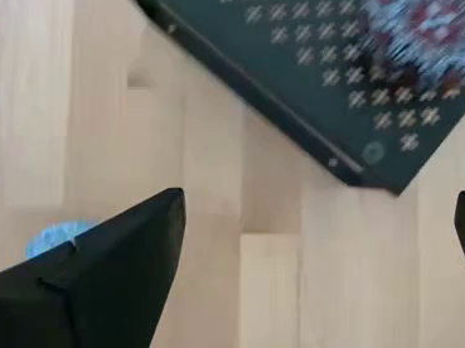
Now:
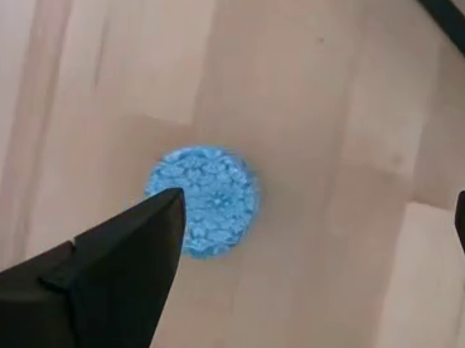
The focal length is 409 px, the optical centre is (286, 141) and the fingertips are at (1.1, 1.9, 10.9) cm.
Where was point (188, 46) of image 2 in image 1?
[51, 144]
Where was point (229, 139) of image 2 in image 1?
[95, 210]
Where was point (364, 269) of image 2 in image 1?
[218, 295]
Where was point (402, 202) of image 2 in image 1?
[237, 235]
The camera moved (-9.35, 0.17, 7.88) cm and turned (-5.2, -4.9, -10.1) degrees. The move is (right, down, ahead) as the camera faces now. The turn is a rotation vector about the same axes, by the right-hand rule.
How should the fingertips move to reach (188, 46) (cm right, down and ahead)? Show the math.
In image 1: (51, 144)
Lens distortion: small
Without the rotation = (51, 144) rotated by (5.2, 4.9, 10.1) degrees = (100, 71)
Disparity in x = 100 - 188 = -88 px
Pixels from centre = 100 - 286 = -186 px
Depth = (focal length · move right - pixels from centre · move ahead) / disparity = (409 · (-9.35) - (-186) · 7.88) / (-88) = (-3824.15 - (-1465.68)) / (-88) = -2358.47 / (-88) = 26.8 cm
Right of the camera = (x - centre x) · depth / focal length = (188 - 286) · 26.8 / 409 = -6.4 cm
Down from the camera = (y - centre y) · depth / focal length = (46 - 141) · 26.8 / 409 = -6.2 cm
From the fingertips = (right, down, depth) - fingertips = (-6.4, -6.2, 26.8) - (1.1, 1.9, 10.9) = (-7.5, -8.1, 15.9) cm
Between the fingers? no
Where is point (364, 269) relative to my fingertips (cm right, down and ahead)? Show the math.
In image 1: (218, 295)
Lens distortion: small
Without the rotation = (218, 295) rotated by (5.2, 4.9, 10.1) degrees = (233, 242)
Disparity in x = 233 - 364 = -131 px
Pixels from centre = 233 - 286 = -53 px
Depth = (focal length · move right - pixels from centre · move ahead) / disparity = (409 · (-9.35) - (-53) · 7.88) / (-131) = (-3824.15 - (-417.64)) / (-131) = -3406.51 / (-131) = 26.0 cm
Right of the camera = (x - centre x) · depth / focal length = (364 - 286) · 26.0 / 409 = 5.0 cm
Down from the camera = (y - centre y) · depth / focal length = (269 - 141) · 26.0 / 409 = 8.1 cm
From the fingertips = (right, down, depth) - fingertips = (5.0, 8.1, 26.0) - (1.1, 1.9, 10.9) = (3.9, 6.2, 15.1) cm
Between the fingers? no
